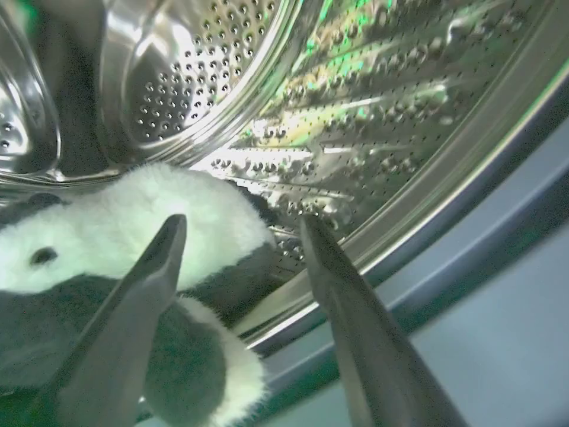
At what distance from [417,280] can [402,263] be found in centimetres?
1.1

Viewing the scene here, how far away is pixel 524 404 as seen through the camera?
11.4 centimetres

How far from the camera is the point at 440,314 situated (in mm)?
136

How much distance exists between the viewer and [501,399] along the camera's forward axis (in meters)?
0.12

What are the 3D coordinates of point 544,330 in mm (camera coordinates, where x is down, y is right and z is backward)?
(43, 95, -114)

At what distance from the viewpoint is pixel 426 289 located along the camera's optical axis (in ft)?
0.46

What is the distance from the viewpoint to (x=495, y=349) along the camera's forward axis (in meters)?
0.12

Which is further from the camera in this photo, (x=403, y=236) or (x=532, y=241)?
(x=403, y=236)

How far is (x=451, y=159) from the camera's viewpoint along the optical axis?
149 millimetres

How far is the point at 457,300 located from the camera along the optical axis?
0.13 meters

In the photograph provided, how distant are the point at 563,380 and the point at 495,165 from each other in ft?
0.27

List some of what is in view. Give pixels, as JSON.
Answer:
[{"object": "plush toy", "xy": [108, 237]}]

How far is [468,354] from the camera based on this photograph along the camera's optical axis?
4.98 inches

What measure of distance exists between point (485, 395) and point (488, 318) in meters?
0.03

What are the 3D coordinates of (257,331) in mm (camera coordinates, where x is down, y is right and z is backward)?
(66, -15, -163)
